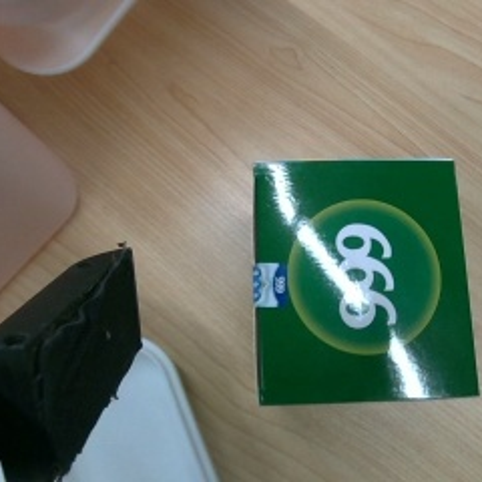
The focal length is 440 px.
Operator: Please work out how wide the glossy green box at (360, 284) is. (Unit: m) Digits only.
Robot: 0.075
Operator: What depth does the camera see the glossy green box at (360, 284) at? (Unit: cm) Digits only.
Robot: 15.3
